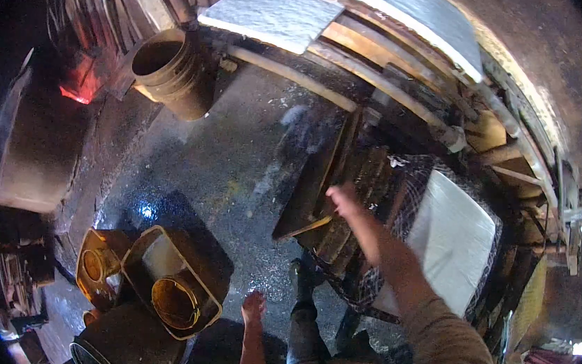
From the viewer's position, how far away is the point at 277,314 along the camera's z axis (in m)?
1.112

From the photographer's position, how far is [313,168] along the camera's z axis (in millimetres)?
1142

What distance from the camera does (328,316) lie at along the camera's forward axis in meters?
1.131

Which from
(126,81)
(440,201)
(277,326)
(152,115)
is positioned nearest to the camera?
(440,201)

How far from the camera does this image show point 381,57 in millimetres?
1085

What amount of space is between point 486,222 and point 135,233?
1921 mm

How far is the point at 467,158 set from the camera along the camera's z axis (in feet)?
2.472

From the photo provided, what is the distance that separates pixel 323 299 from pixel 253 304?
75.9 centimetres

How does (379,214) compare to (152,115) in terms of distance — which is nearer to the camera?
(379,214)

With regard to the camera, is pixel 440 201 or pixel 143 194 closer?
pixel 440 201

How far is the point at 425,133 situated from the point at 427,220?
0.607 m

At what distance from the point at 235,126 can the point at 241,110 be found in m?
0.105

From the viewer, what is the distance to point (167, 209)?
3.843ft

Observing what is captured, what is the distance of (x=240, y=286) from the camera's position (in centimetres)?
111.8

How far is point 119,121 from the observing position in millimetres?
1232

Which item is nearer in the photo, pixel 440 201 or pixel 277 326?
pixel 440 201

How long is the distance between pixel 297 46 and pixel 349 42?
67.9cm

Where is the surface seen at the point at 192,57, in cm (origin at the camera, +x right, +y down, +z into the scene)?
(-46.4, -58.2, 81.1)

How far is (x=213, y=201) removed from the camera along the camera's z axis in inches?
47.50

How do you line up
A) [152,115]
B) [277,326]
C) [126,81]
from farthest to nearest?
[152,115] > [277,326] > [126,81]

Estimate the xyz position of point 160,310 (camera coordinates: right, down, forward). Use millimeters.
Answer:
(-665, 637, 794)

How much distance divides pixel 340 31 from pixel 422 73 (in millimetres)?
581

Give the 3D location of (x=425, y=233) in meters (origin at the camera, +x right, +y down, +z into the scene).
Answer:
(0.452, 0.173, 0.610)
